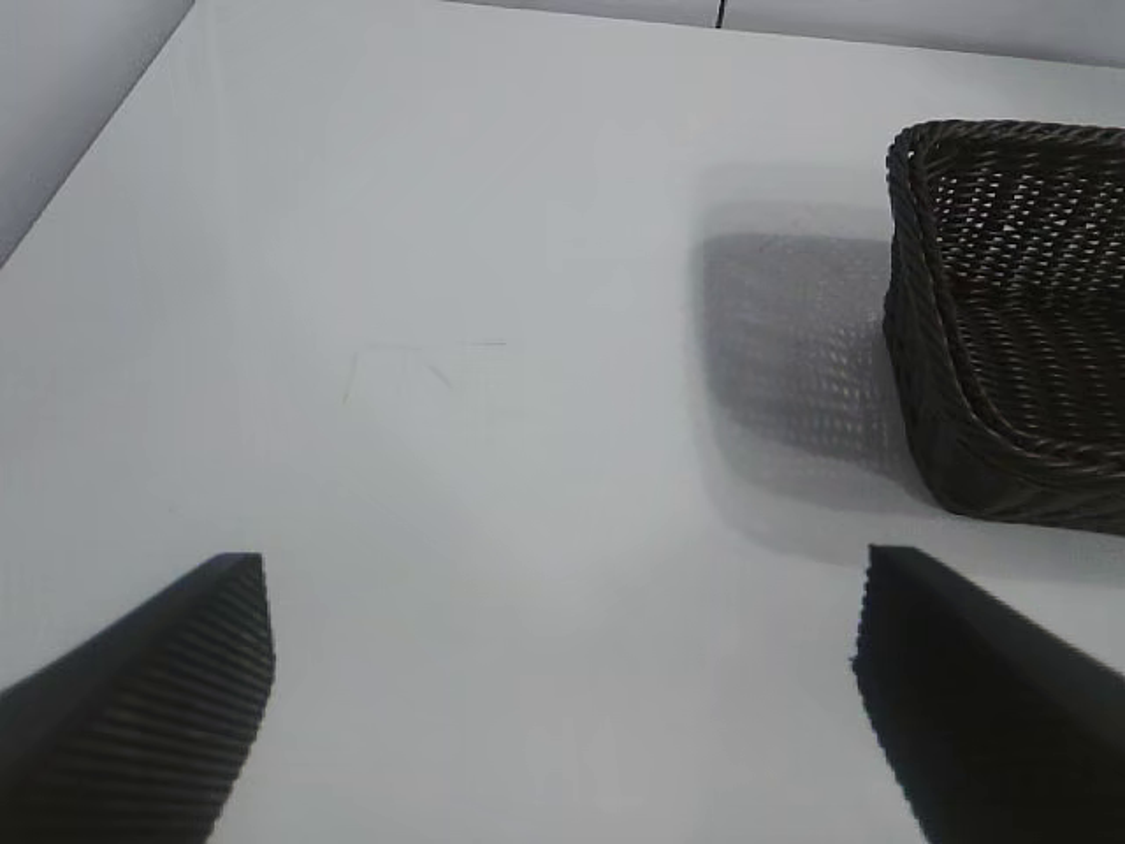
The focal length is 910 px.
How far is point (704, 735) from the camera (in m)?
0.347
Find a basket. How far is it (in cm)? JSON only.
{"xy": [1006, 299], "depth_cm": 49.6}
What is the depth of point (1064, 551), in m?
0.409
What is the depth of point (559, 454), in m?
0.423
